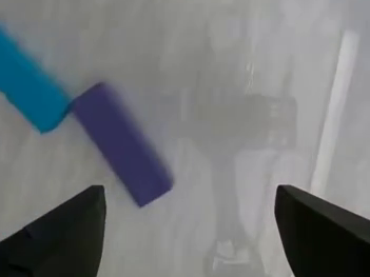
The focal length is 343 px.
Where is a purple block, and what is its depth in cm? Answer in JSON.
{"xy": [121, 144], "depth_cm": 20.3}
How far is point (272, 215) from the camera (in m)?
0.212
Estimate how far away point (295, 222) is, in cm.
9.2
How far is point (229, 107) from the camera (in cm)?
20.4
